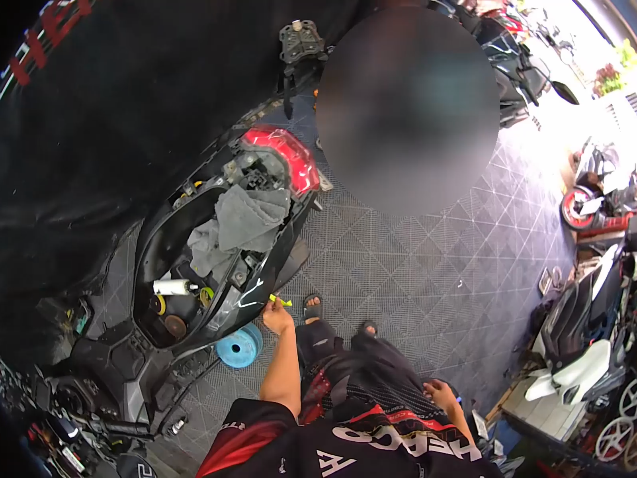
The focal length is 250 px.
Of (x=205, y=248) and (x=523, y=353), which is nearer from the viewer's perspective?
(x=205, y=248)

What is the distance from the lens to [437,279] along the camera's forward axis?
5.035 ft

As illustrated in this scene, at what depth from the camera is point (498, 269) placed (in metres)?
1.610

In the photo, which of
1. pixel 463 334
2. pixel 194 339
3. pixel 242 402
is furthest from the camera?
pixel 463 334

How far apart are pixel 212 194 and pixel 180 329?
560mm

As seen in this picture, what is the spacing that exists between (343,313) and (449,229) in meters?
0.969

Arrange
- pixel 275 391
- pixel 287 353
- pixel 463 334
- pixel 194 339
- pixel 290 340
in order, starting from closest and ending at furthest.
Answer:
pixel 275 391 → pixel 287 353 → pixel 290 340 → pixel 194 339 → pixel 463 334

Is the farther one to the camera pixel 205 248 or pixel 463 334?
pixel 463 334

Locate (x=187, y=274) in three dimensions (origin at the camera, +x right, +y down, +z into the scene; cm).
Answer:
(-51.5, 13.6, 85.7)

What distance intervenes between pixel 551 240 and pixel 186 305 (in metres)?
3.175

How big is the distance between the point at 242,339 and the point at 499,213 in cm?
215.5

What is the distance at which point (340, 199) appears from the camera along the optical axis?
1.545m

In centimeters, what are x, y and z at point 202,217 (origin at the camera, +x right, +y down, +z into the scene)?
(-41.1, -7.6, 79.5)

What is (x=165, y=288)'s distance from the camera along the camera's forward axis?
2.656 ft

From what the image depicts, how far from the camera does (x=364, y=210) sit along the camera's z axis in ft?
5.115

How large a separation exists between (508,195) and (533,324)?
124.8 cm

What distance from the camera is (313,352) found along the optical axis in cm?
66.1

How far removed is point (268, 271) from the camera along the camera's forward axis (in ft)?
2.607

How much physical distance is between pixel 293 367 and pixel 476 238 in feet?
5.603

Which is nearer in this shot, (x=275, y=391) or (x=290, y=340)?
(x=275, y=391)

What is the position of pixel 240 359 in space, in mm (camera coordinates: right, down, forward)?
(-439, 655, 1179)

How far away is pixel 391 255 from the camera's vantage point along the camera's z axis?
1.538m

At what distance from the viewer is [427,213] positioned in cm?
157.1
